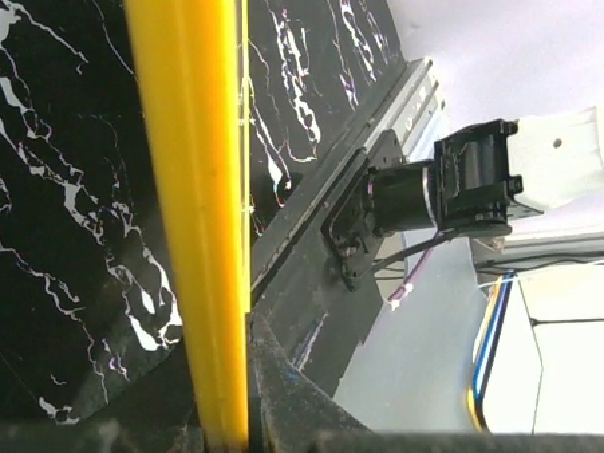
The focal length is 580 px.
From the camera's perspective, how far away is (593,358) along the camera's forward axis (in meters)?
3.093

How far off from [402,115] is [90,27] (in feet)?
1.442

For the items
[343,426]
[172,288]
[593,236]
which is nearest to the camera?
[343,426]

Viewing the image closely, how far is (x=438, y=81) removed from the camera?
786mm

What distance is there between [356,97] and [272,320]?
272mm

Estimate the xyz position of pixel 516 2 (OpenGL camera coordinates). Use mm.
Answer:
(243, 256, -702)

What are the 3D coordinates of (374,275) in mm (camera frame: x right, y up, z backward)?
(68, -47, -562)

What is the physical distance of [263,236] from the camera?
0.420m

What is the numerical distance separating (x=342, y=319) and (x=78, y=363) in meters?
0.273

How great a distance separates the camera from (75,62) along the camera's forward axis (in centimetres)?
29.0

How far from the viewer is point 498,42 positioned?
0.734m

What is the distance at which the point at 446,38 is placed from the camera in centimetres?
75.2

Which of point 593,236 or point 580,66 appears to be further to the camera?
point 593,236

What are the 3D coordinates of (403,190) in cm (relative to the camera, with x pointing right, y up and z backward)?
(8.9, 3.1, -53.3)

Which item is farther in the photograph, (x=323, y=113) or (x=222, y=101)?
(x=323, y=113)

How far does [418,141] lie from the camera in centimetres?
71.1

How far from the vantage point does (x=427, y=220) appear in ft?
1.726

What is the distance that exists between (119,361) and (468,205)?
0.308 metres

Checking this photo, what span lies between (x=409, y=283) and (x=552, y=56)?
0.329 meters

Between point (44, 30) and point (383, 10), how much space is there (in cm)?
48.3

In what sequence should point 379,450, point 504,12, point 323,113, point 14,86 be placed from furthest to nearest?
1. point 504,12
2. point 323,113
3. point 14,86
4. point 379,450

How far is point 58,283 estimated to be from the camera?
263 mm

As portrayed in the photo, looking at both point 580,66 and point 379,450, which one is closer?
point 379,450
